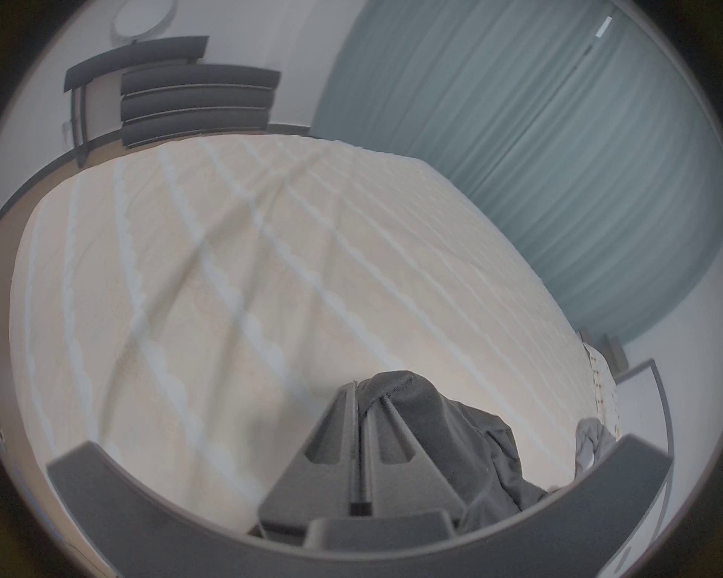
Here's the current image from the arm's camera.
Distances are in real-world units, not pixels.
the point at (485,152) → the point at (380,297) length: 1326 millimetres
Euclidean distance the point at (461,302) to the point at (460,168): 1214 millimetres
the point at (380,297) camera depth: 219 millimetres
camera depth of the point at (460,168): 1059 millimetres
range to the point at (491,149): 883 millimetres
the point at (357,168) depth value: 426 millimetres
